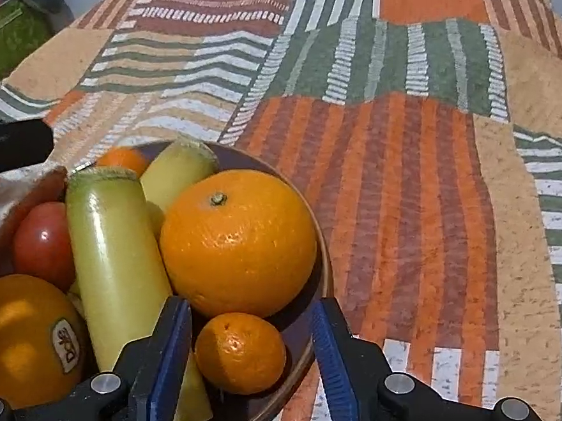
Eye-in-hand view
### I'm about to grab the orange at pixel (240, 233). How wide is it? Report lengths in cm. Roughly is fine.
About 6 cm.

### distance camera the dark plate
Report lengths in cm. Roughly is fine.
About 14 cm.

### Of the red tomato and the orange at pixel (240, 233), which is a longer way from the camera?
The red tomato.

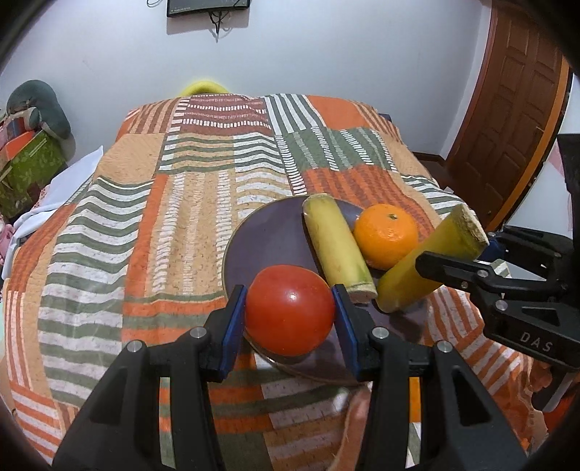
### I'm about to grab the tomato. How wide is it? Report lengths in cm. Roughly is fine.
About 4 cm.

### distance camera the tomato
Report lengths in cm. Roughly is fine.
About 9 cm.

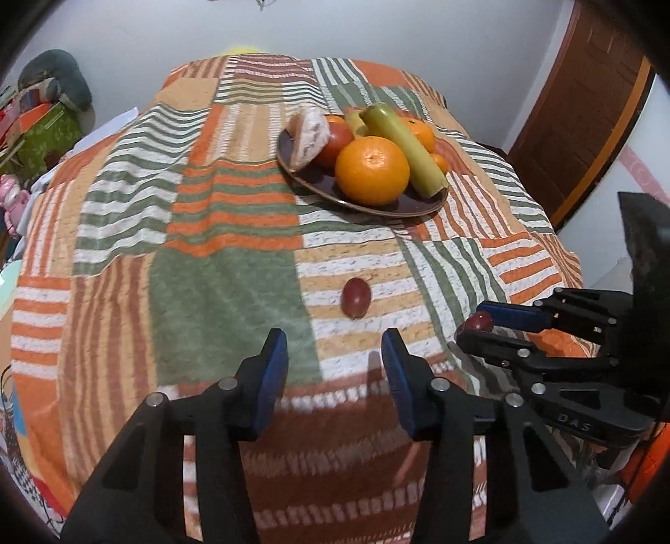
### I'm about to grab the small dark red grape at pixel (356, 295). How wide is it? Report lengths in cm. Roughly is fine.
About 2 cm.

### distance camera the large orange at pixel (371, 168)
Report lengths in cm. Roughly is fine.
About 19 cm.

